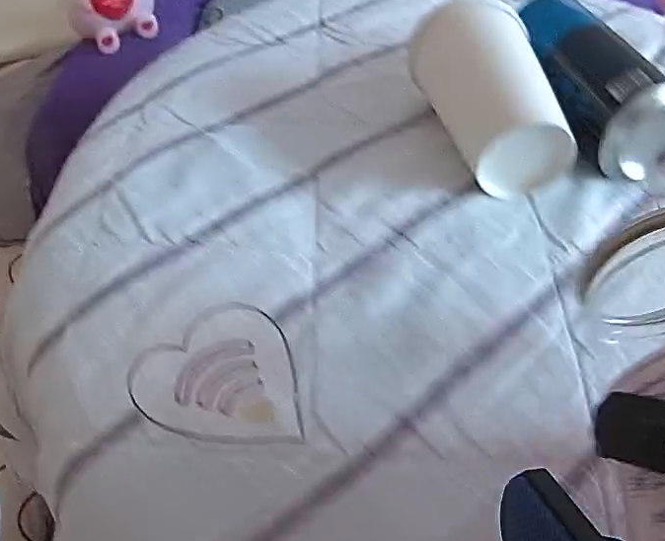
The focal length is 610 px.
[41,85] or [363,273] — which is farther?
[41,85]

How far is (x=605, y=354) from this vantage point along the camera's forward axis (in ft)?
0.764

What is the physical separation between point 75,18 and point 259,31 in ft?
1.363

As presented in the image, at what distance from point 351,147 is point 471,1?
0.105m

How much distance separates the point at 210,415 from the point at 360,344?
64mm

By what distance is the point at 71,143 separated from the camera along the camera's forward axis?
614mm

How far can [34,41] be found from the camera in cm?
97.9

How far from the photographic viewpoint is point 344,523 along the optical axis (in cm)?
18.8

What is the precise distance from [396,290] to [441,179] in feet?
0.257

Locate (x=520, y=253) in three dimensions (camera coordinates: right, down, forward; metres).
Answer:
(0.086, -0.008, 0.270)

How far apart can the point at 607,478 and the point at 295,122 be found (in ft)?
0.790

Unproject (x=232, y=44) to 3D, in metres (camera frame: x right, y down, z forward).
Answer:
(-0.066, -0.157, 0.399)

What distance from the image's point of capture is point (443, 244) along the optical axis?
272 mm

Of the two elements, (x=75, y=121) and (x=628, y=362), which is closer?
(x=628, y=362)

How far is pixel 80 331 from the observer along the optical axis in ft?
0.784

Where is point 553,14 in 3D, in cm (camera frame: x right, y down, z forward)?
(13.3, -14.9, 31.9)

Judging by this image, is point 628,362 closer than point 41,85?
Yes

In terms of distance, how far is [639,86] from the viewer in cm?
27.1

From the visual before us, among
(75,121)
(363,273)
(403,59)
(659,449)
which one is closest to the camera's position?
(659,449)

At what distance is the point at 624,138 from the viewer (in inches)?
11.08

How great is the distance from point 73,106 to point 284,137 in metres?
0.415

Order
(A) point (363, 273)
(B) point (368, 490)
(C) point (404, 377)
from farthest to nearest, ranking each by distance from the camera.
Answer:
(A) point (363, 273), (C) point (404, 377), (B) point (368, 490)

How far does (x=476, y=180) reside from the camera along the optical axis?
0.284m
